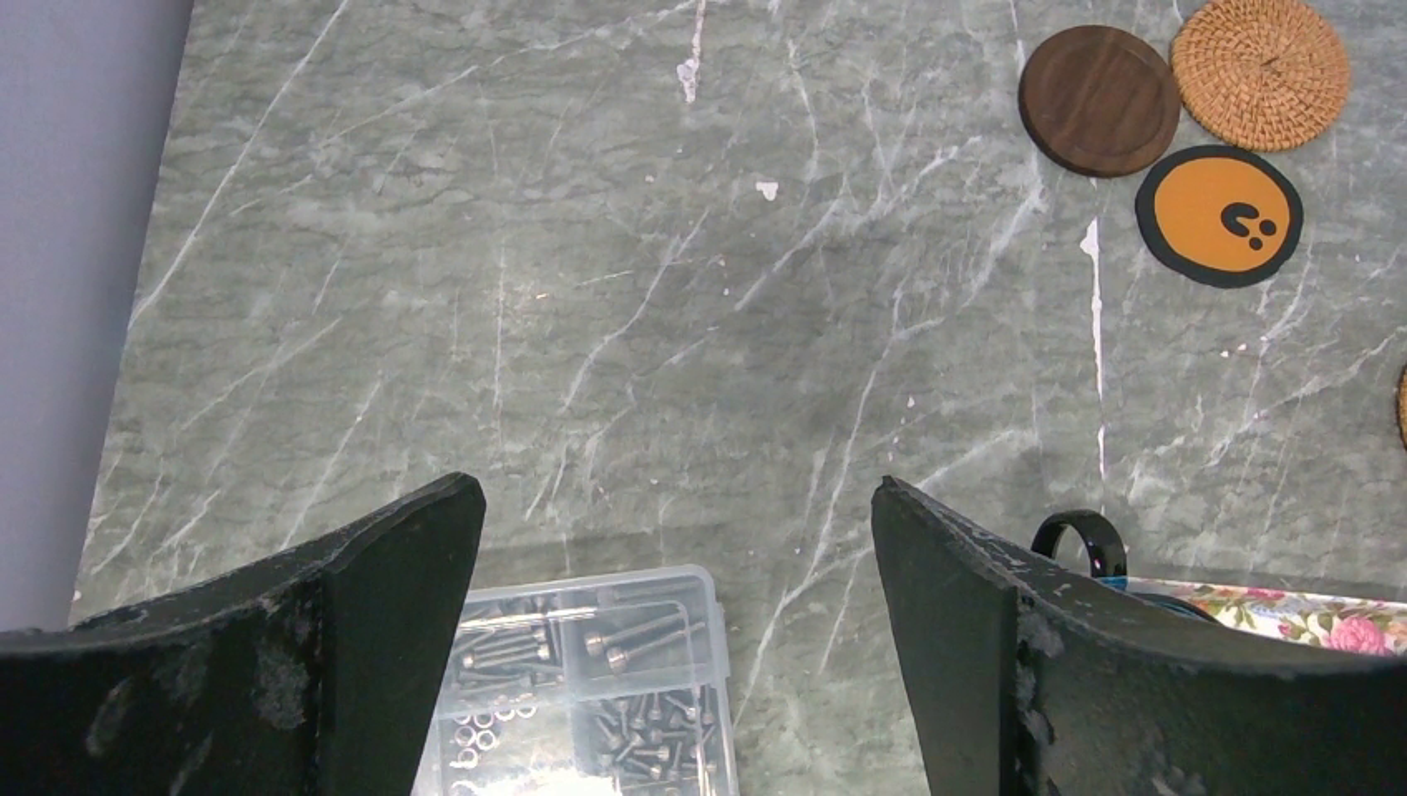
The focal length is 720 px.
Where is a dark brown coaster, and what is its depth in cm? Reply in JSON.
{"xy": [1097, 95], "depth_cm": 39.5}
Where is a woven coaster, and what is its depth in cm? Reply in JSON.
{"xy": [1258, 48], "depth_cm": 40.3}
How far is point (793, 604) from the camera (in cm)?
35.1
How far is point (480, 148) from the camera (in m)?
0.384
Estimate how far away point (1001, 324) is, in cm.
37.7
